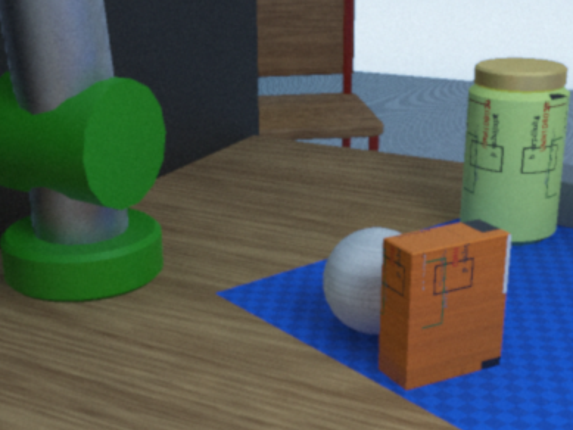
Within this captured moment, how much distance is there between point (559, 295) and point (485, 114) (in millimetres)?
150

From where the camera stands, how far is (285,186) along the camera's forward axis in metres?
0.905

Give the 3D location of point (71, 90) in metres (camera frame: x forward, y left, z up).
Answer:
(0.627, 0.140, 0.081)

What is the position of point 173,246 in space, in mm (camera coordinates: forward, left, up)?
(757, 90, -25)

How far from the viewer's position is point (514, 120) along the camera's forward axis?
71.5 centimetres

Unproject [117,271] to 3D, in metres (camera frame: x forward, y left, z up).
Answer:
(0.655, 0.116, -0.039)

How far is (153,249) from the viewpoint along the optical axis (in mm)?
681

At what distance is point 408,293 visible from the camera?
1.703 ft

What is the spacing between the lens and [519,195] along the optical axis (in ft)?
2.405

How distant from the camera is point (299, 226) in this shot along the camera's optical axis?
31.52 inches

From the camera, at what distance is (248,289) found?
2.217 feet

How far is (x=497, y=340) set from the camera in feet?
1.834

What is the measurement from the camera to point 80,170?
0.620m
